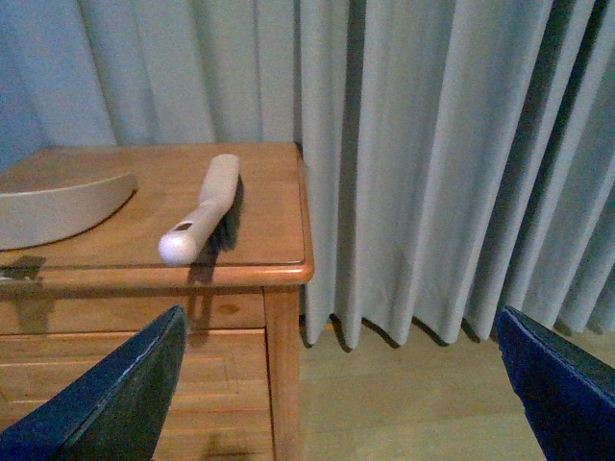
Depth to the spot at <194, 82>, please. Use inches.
It's roughly 25.4 inches from the lens.
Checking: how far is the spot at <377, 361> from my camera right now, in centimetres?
The camera is 90.3 centimetres from the spot at <377, 361>.
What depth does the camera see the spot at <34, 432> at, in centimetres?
6.1 centimetres from the camera.
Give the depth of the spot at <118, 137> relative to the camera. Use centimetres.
Looks like 71.0 centimetres.
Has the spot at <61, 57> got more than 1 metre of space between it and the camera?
No.
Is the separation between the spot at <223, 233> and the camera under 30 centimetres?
No.
